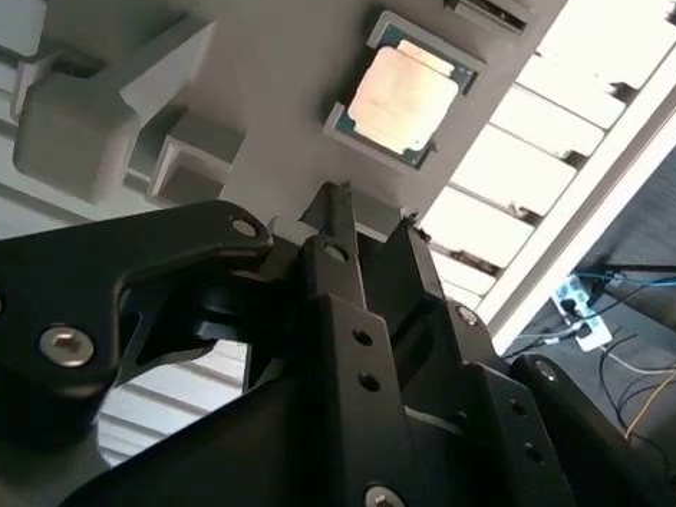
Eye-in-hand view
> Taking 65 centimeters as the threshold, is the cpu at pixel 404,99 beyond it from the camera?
No.
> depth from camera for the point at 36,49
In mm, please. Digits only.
284
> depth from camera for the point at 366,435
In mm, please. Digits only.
71
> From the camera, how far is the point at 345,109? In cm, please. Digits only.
27.9
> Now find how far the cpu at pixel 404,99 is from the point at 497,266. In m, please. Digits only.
0.129
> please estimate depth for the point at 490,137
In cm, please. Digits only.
30.3
